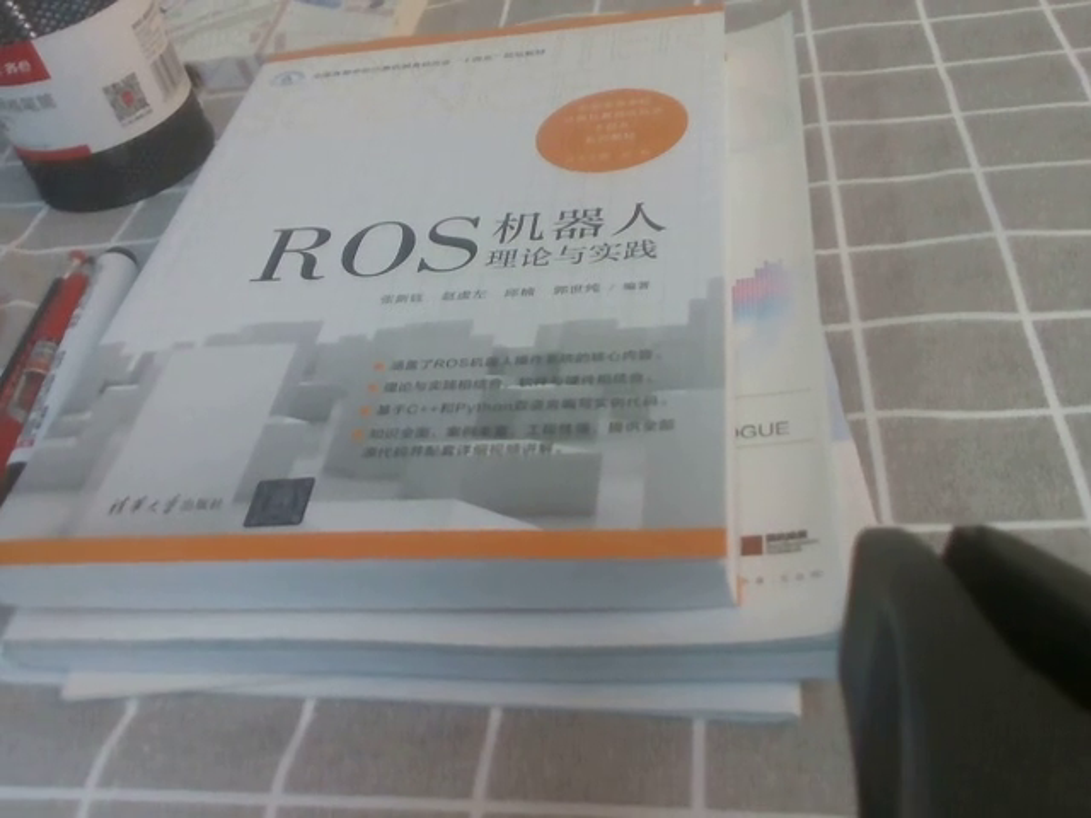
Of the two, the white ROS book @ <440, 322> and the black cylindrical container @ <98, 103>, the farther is the black cylindrical container.
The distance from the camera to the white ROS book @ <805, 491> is 24.7 centimetres.
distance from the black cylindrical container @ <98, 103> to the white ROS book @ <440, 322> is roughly 22.6 centimetres
